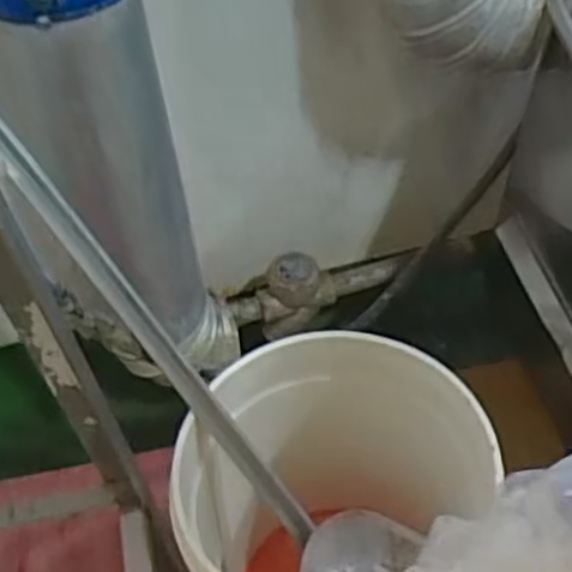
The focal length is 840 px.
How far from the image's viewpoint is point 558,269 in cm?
109.6

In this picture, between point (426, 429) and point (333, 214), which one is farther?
point (333, 214)

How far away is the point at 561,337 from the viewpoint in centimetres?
107.2

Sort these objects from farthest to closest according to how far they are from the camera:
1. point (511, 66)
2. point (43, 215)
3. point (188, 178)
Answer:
point (188, 178), point (511, 66), point (43, 215)

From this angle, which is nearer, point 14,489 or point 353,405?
point 353,405

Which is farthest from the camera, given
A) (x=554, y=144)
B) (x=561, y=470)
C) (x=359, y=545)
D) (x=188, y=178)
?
(x=188, y=178)

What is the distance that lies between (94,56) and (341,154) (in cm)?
50.5

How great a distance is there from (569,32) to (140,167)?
0.490m

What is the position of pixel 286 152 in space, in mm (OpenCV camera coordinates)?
(0, -197, 1263)

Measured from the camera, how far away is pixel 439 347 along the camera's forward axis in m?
1.419

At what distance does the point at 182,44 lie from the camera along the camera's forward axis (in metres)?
1.125

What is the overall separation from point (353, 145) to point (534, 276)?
339 mm

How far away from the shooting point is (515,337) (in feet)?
4.652

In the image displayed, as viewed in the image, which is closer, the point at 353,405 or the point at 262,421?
the point at 353,405

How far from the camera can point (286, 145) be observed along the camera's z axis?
1.252m

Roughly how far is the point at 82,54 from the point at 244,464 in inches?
17.22

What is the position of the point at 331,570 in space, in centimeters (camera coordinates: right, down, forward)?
(4.6, 28.5, 83.4)

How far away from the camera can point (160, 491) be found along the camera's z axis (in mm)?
1156

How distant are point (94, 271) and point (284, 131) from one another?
0.546 meters

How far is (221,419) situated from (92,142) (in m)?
0.327

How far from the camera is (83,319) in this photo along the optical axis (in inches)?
27.91

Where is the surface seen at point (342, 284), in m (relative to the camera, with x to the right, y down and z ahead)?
(0.084, -0.001, 1.260)

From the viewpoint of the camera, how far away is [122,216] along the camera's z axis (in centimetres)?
97.8
